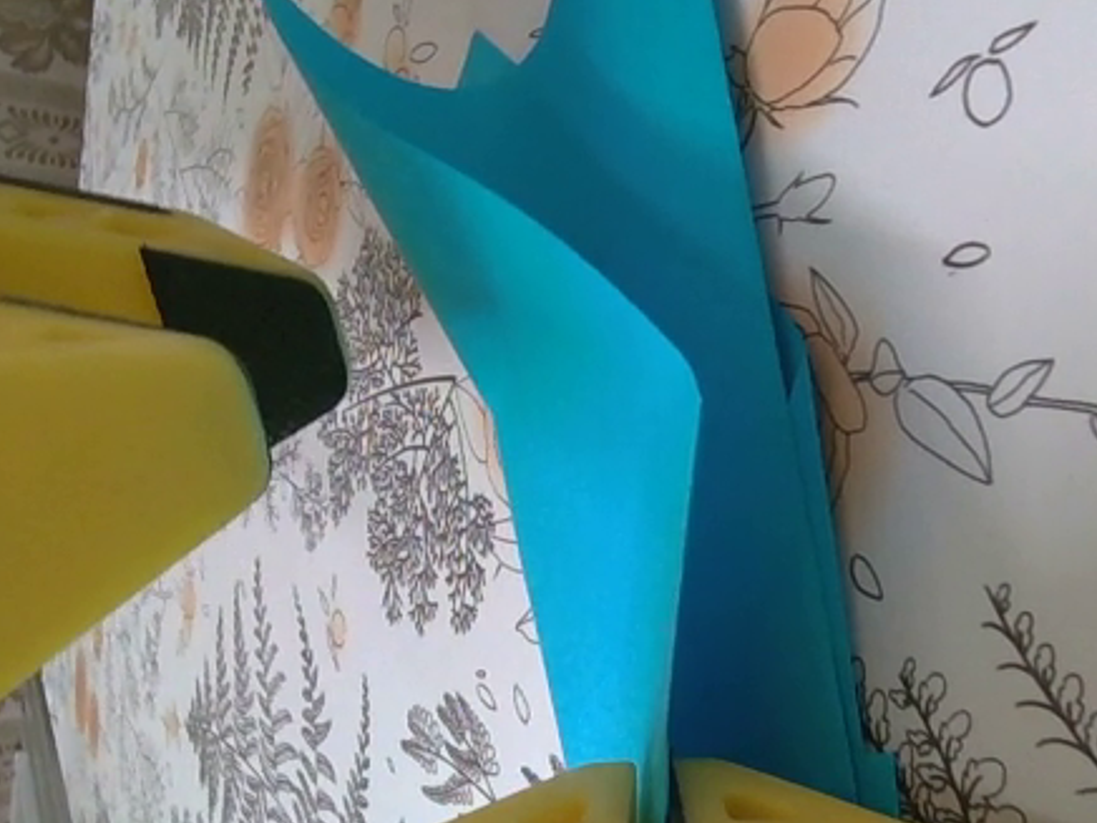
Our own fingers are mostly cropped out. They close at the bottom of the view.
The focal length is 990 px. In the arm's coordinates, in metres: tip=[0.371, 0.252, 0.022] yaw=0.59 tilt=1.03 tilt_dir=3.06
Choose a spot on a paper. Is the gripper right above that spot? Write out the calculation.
Paper: at (564, 202)
Going straight down, the gripper lands at: (754, 783)
Gap right in the picture ≈ -0.022 m
Gap up in the picture ≈ 0.066 m
Picture right, in the arm's axes = (cos(yaw), sin(yaw)) = (cos(0.59), sin(0.59)) = (0.831, 0.556)
Picture up, in the arm's axes = (-sin(yaw), cos(yaw)) = (-0.556, 0.831)
Move = gap right * picture right + gap up * picture up = -0.022 * (0.831, 0.556) + 0.066 * (-0.556, 0.831) = (-0.055, 0.043) m
Goal = tip + move = (0.371, 0.252) + (-0.055, 0.043) = (0.316, 0.295) m
Distance to move = sqrt((-0.055)^2 + 0.043^2) = 0.070 m
Lined up (within 0.02 m)? 0.070 >= 0.02, so no
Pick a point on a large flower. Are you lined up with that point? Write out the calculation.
Large flower: at (821, 13)
Going straight down, the gripper lands at: (754, 783)
Gap right in the picture ≈ 0.015 m
Gap up in the picture ≈ 0.077 m
Picture right, in the arm's axes = (cos(yaw), sin(yaw)) = (cos(0.59), sin(0.59)) = (0.831, 0.556)
Picture up, in the arm's axes = (-sin(yaw), cos(yaw)) = (-0.556, 0.831)
Move = gap right * picture right + gap up * picture up = 0.015 * (0.831, 0.556) + 0.077 * (-0.556, 0.831) = (-0.030, 0.072) m
Goal = tip + move = (0.371, 0.252) + (-0.030, 0.072) = (0.341, 0.324) m
Distance to move = sqrt((-0.030)^2 + 0.072^2) = 0.078 m
Lined up (within 0.02 m)? 0.078 >= 0.02, so no
